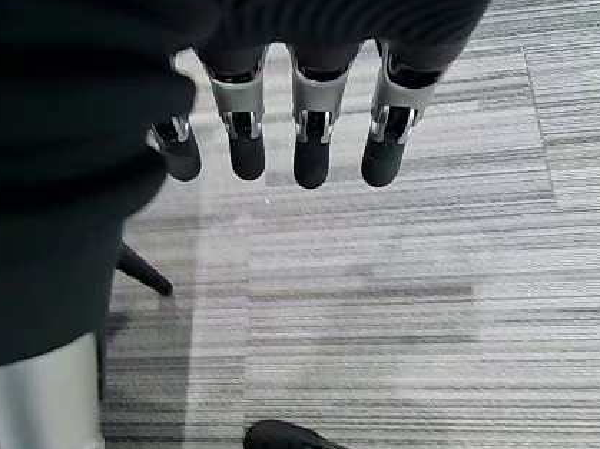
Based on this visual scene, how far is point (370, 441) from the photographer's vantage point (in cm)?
58.0

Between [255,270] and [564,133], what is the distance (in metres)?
0.531

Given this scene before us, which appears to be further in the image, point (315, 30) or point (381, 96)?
point (381, 96)

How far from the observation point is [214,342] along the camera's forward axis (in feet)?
2.148

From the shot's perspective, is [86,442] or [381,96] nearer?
[86,442]

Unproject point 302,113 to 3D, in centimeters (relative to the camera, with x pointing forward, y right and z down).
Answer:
(17.5, 0.1, -4.0)

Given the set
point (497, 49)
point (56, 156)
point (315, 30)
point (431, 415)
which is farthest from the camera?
point (497, 49)

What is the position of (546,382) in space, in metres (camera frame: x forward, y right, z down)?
(0.594, 0.325, 0.210)

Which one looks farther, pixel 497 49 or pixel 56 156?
pixel 497 49

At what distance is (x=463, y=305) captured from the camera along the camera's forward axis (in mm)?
651

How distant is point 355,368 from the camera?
0.625 metres

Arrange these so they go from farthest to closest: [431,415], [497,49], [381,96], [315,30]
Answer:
[497,49] > [431,415] > [381,96] > [315,30]

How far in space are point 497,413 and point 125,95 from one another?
0.649 metres

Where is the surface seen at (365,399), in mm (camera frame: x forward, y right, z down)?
(604, 92, 243)

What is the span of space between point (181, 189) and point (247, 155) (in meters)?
0.632

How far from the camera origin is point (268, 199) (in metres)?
0.755

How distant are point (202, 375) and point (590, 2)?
91.8 centimetres

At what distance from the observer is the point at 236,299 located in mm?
681

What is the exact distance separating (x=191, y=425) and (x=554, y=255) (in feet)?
1.891

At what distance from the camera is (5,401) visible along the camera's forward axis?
0.225 feet

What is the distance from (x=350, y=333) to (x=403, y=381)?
97mm

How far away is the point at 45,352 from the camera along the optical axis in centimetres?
7.0

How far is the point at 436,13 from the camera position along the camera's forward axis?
0.293 feet
